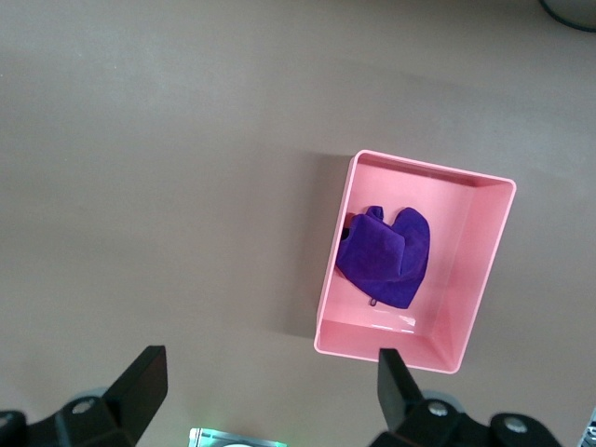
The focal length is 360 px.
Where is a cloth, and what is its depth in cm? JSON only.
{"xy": [386, 256], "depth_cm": 57.4}
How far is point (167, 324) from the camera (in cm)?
66.9
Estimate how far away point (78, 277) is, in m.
0.648
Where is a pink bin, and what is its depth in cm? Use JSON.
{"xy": [485, 268], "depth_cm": 54.9}
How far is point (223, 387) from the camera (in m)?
0.698
